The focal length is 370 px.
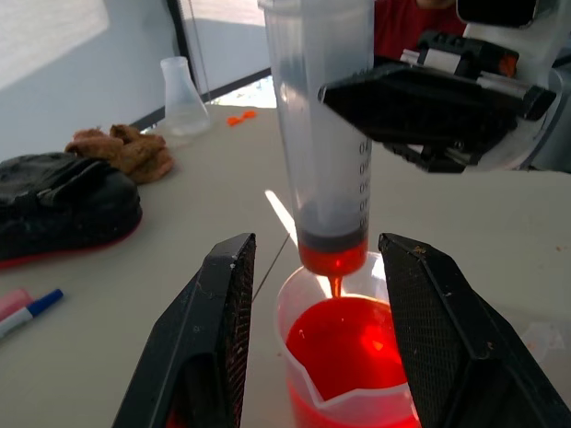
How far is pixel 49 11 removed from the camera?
27.62 inches

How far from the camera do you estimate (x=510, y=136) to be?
0.17 meters

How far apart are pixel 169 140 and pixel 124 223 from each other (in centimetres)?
27.5

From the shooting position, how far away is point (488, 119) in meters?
0.15

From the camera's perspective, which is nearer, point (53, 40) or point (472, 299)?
point (472, 299)

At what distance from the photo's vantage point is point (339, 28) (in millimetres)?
128

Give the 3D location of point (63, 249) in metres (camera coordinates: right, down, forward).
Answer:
(-0.250, 0.041, 0.404)

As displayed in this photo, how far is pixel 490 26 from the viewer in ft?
0.56

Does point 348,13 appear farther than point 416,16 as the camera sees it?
No

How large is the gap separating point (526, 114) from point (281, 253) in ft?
0.92

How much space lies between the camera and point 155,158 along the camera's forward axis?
1.859 ft

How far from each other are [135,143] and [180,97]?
142 millimetres

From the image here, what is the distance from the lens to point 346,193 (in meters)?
0.17

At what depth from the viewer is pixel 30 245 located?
1.276ft

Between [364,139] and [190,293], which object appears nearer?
[190,293]

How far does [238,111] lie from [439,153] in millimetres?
642

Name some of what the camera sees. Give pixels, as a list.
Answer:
- red liquid (343, 348)

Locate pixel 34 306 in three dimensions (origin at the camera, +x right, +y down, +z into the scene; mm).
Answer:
(-241, 88, 343)
